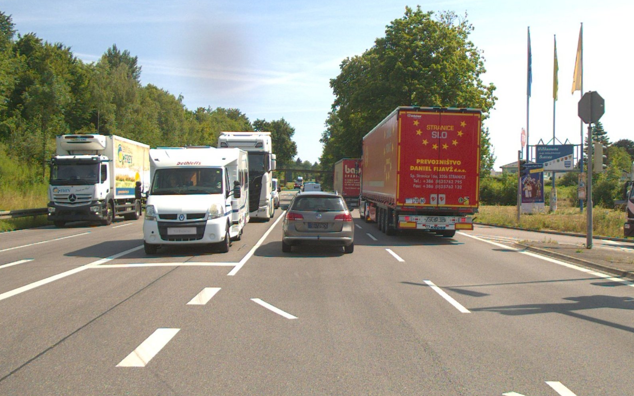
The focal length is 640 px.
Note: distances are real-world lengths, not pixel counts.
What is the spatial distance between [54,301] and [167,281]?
86.5 inches

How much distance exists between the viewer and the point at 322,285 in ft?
35.1

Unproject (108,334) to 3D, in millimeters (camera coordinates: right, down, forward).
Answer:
(-2242, 1404, 7030)

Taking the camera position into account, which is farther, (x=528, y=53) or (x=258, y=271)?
(x=528, y=53)

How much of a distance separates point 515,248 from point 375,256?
5.32 m

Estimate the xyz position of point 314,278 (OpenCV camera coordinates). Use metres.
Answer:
(-0.04, 1.37, 11.52)

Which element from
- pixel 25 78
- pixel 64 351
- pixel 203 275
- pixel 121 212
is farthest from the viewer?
pixel 25 78

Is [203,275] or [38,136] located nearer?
[203,275]

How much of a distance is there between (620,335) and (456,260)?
7.85 meters

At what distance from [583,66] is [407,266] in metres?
31.5

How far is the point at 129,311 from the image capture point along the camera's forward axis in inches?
327

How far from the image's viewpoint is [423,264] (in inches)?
554

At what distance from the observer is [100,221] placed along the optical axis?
94.3 feet

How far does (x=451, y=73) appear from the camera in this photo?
5625cm

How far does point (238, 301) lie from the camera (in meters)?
9.05

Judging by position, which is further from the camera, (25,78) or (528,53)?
(25,78)

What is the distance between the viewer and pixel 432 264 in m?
14.0

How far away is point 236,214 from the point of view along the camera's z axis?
17106 mm

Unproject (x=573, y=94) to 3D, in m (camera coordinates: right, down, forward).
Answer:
(16.26, -6.28, 40.35)

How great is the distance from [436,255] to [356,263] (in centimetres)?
274

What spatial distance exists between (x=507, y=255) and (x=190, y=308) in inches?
405

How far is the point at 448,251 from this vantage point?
17260 millimetres

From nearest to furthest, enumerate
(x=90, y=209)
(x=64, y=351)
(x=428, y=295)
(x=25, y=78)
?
(x=64, y=351) → (x=428, y=295) → (x=90, y=209) → (x=25, y=78)
